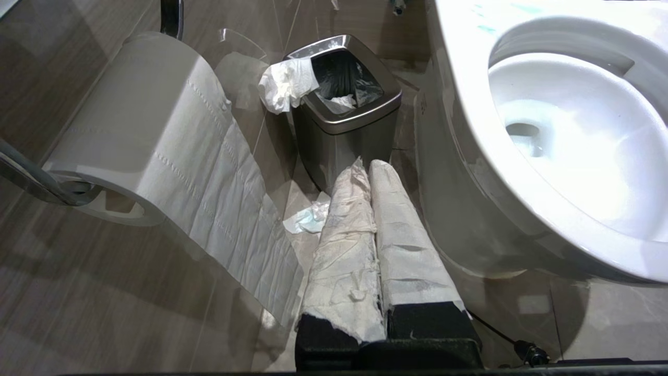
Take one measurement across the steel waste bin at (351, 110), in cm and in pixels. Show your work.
Actual span ~ 22.3 cm
Endpoints: (293, 121), (401, 102)
Span in pixels = sqrt((401 - 293)**2 + (121 - 102)**2) = 110 px
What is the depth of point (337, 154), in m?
0.693
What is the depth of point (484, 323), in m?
0.749
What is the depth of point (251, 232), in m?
0.346
